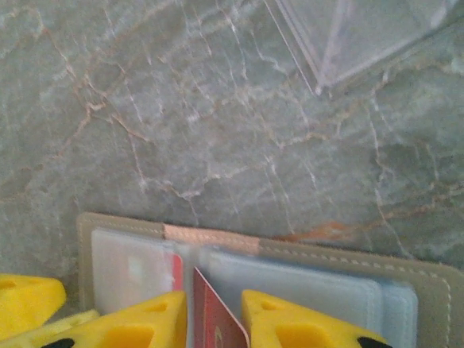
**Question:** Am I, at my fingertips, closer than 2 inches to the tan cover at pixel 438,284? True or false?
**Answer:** false

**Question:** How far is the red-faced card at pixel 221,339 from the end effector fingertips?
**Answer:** 1.1 centimeters

